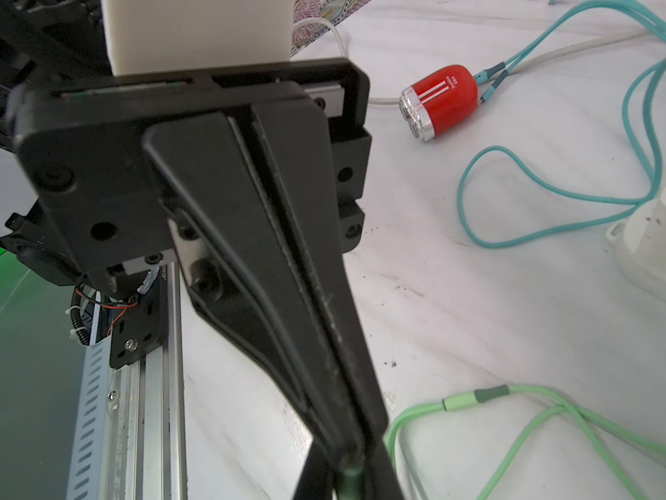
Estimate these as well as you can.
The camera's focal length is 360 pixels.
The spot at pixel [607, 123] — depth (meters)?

0.284 m

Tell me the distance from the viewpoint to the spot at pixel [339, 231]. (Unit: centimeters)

8.2 cm

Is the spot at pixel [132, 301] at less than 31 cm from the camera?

no

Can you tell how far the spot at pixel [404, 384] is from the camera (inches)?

10.1 in

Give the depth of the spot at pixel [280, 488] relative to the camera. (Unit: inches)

10.2 in

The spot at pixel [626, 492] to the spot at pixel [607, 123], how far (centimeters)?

24.8 cm

